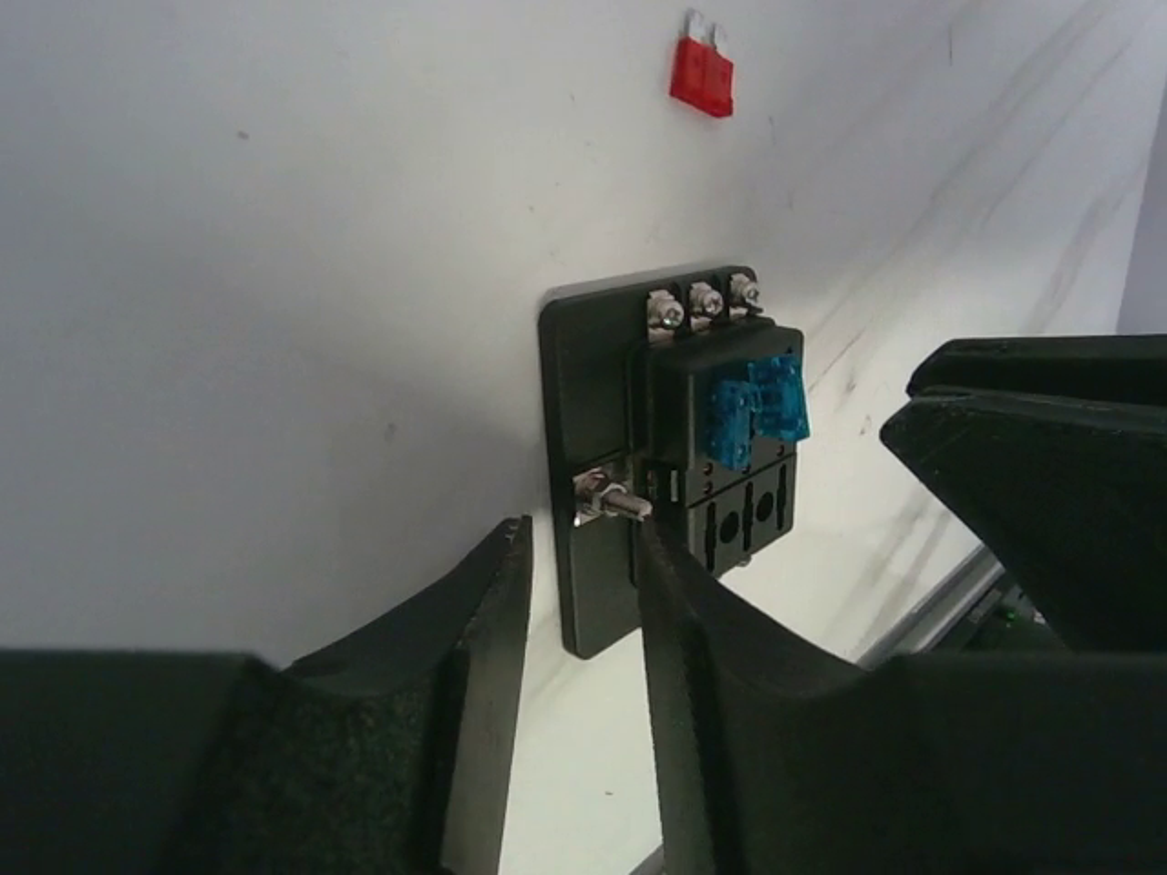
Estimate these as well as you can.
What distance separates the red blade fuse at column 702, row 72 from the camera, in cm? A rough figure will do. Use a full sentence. The z-distance from the camera to the red blade fuse at column 702, row 72 is 16 cm.
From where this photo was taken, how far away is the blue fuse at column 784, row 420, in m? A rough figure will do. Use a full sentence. The camera sees the blue fuse at column 784, row 420 at a depth of 0.16 m.
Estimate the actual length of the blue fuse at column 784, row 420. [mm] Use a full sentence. The span of the blue fuse at column 784, row 420 along its longest direction is 18 mm.
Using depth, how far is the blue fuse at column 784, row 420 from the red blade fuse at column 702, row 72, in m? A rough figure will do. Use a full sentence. As the crow flies, the blue fuse at column 784, row 420 to the red blade fuse at column 702, row 72 is 0.08 m.
